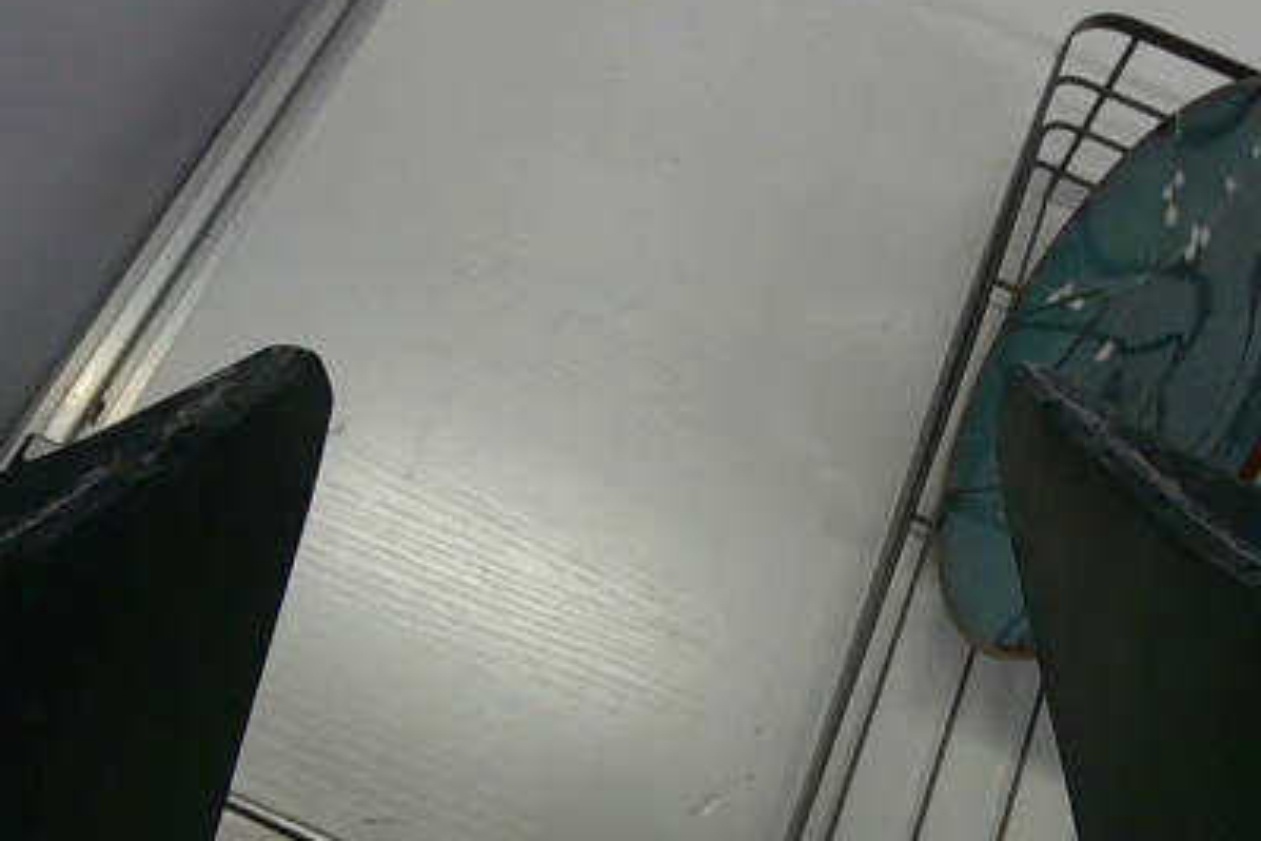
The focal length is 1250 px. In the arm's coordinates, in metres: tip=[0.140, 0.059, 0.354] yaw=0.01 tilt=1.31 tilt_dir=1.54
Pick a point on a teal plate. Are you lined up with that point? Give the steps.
Teal plate: at (1155, 336)
Where the gripper would land if it went straight down: (550, 670)
Gap right in the image ≈ 0.181 m
Gap up in the image ≈ 0.090 m
Image right, in the arm's axes = (cos(yaw), sin(yaw)) = (cos(0.01), sin(0.01)) = (1.000, 0.010)
Image up, in the arm's axes = (-sin(yaw), cos(yaw)) = (-0.010, 1.000)
Move = gap right * image right + gap up * image up = 0.181 * (1.000, 0.010) + 0.090 * (-0.010, 1.000) = (0.180, 0.092) m
Goal = tip + move = (0.140, 0.059) + (0.180, 0.092) = (0.320, 0.151) m
Distance to move = sqrt(0.180^2 + 0.092^2) = 0.202 m
Lined up (within 0.02 m)? 0.202 >= 0.02, so no
